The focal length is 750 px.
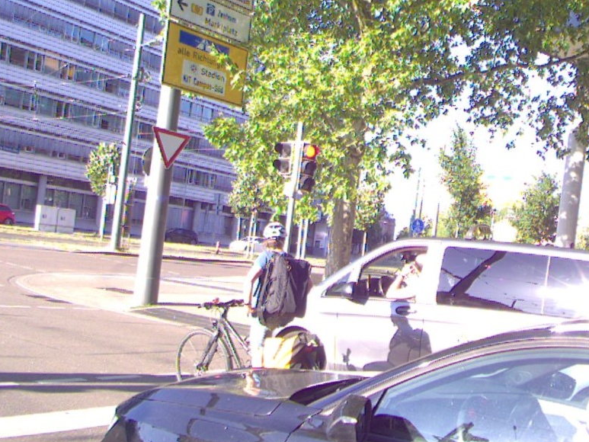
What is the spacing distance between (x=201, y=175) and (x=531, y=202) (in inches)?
1776

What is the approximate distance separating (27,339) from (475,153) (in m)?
31.0

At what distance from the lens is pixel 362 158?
1608cm

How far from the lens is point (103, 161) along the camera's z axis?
50.4 meters

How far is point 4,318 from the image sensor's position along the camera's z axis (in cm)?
1164

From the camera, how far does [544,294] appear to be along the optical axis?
21.3 ft

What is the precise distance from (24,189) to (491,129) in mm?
55168

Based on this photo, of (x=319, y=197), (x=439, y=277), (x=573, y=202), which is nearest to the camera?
(x=439, y=277)

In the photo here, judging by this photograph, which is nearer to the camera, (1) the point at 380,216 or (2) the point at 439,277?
(2) the point at 439,277

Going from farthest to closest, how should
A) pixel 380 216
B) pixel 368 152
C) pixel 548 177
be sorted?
1. pixel 380 216
2. pixel 548 177
3. pixel 368 152

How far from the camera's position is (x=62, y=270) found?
75.8ft

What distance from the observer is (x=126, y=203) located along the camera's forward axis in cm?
3328

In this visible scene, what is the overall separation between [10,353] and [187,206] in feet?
242

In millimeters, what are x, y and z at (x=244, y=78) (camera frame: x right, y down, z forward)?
(-996, -2856, 16281)

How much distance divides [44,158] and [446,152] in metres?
41.1

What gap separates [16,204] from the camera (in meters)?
67.5

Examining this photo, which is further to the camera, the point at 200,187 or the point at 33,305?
the point at 200,187

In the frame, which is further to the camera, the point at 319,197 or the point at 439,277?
the point at 319,197

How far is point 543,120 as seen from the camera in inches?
727

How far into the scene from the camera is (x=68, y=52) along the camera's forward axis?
68.6 metres

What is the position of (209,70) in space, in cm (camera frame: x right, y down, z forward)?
(-163, -290, 1565)

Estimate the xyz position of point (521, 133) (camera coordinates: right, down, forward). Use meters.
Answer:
(5.36, -1.98, 17.28)

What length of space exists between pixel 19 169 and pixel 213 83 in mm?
54480
